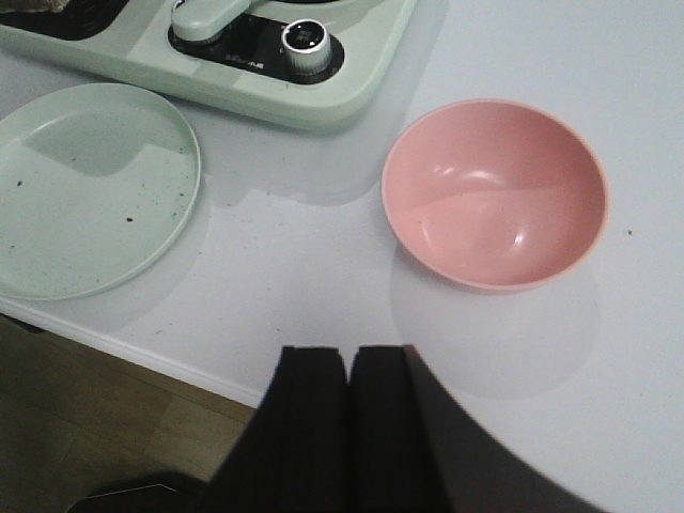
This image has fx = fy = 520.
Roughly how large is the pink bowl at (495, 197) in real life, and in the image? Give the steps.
Real span ≈ 13.3 cm
Opposite edges: (383, 194), (606, 194)
Span in pixels = 606 − 383 = 223 px
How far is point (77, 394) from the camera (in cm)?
112.1
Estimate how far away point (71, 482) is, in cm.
104.7
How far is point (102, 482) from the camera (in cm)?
104.3
